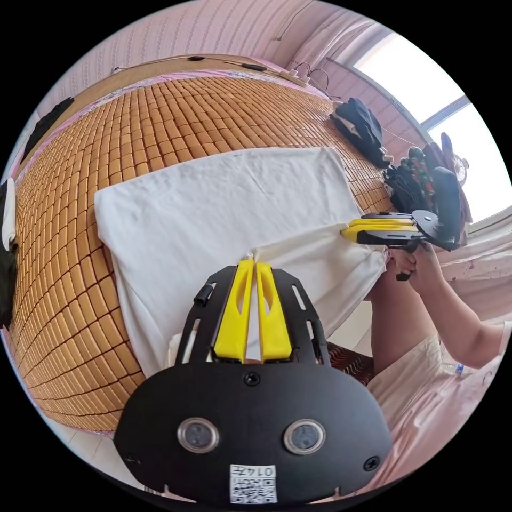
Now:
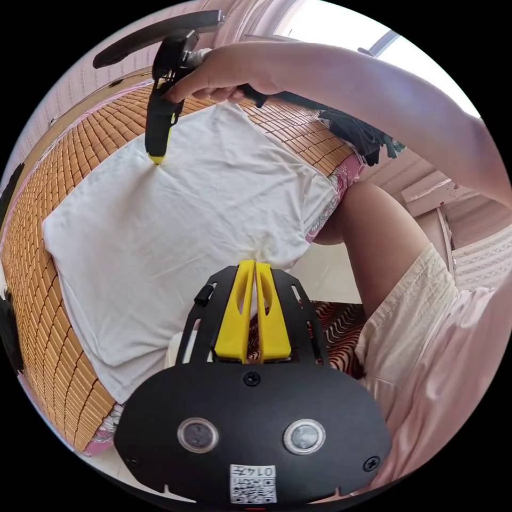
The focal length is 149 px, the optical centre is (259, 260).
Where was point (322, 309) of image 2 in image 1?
[336, 352]
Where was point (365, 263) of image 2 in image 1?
[386, 329]
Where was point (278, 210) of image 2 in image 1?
[354, 284]
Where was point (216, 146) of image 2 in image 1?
[323, 203]
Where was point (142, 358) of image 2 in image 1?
hidden
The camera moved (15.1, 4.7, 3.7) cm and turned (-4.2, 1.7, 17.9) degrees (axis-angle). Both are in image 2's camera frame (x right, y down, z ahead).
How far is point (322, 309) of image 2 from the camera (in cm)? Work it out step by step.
In image 1: (336, 352)
Lens distortion: too large to triangulate
Depth ≈ 39.9 cm
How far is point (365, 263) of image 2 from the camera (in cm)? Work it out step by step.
In image 1: (386, 329)
Lens distortion: too large to triangulate
Depth ≈ 28.1 cm
